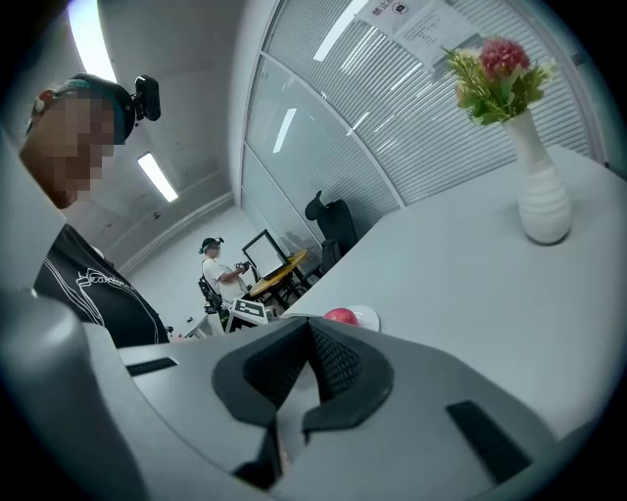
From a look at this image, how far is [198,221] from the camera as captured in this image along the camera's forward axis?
128.30 inches

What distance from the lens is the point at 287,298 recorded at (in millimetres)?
2896

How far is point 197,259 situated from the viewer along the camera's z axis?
3114 millimetres

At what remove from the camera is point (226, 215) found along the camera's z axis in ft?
11.676

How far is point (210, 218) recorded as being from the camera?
3.385 m

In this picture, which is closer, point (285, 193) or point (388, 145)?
point (388, 145)

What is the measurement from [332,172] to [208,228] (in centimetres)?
363.5

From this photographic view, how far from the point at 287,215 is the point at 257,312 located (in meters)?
1.862

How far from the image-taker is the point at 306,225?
5.899ft

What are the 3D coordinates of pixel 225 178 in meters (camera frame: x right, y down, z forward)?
(-2.089, -1.646, 3.083)

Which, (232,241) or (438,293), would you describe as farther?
(232,241)

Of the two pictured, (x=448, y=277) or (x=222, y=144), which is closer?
(x=448, y=277)

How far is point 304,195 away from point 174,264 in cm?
373.8

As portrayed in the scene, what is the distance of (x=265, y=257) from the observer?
1619mm

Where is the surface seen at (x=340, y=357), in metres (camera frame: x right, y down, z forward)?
(0.015, 0.060, 0.068)

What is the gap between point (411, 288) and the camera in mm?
281

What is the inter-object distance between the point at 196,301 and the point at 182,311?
1.525ft

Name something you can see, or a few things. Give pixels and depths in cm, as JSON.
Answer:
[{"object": "yellow table", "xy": [266, 285], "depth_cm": 157.9}, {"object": "apple", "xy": [339, 316], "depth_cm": 26.4}]
